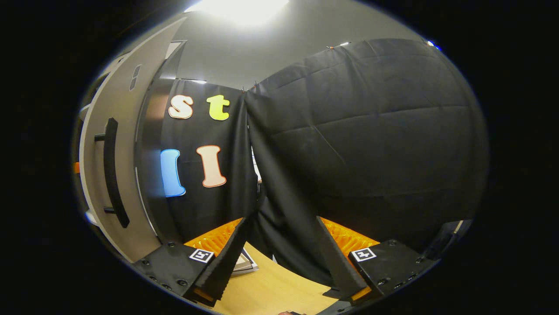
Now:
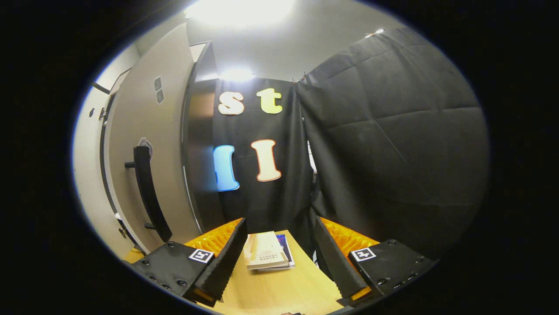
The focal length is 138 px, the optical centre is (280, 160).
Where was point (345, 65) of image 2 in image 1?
[296, 76]
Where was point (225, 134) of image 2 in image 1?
[172, 139]
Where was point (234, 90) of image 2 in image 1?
[186, 94]
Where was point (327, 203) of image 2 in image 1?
[274, 207]
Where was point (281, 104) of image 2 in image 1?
[228, 112]
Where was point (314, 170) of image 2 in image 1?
[258, 176]
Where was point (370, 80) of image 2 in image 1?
[317, 90]
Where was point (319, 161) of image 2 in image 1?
[263, 166]
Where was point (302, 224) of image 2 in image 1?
[252, 229]
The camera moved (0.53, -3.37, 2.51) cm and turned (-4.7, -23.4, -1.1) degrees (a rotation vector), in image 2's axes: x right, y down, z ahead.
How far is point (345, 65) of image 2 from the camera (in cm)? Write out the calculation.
Match in image 1: (296, 76)
Lens distortion: too large to triangulate
Estimated depth ≈ 55.8 cm
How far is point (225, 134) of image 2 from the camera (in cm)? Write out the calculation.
Match in image 1: (172, 139)
Lens distortion: too large to triangulate
Estimated depth ≈ 81.6 cm
